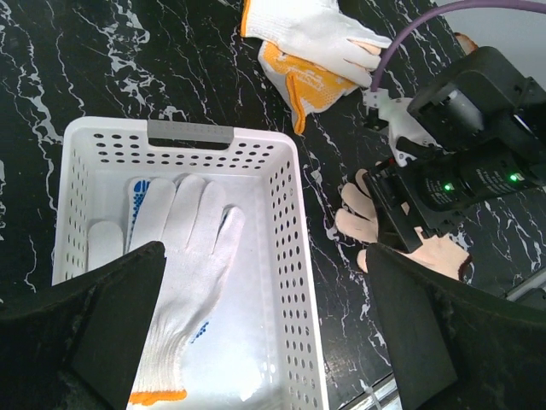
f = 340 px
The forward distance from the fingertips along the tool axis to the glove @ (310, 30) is 42.2 centimeters.
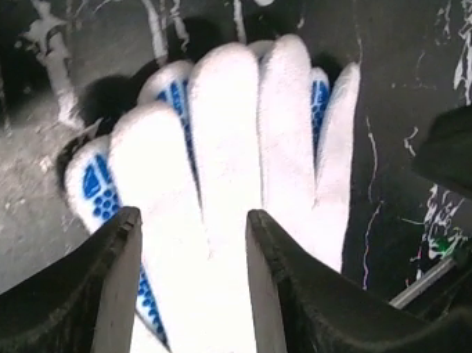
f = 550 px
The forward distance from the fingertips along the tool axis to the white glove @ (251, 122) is 5.6 centimeters.
